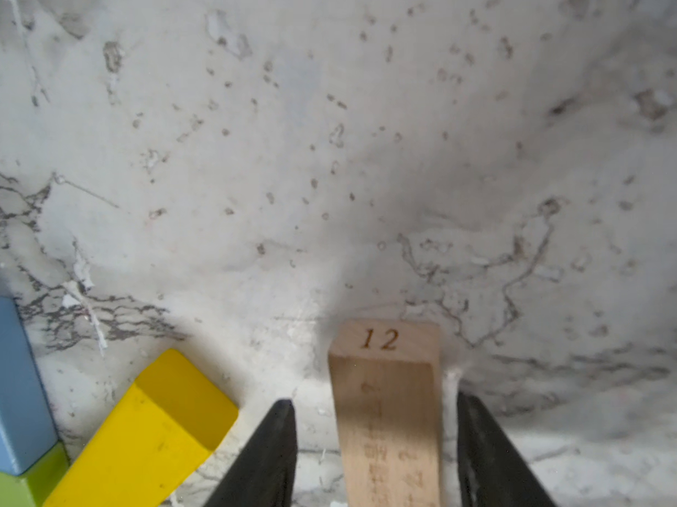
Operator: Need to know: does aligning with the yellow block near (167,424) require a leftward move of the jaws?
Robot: yes
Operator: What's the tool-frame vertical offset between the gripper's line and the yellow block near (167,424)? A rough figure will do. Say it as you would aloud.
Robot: down one centimetre
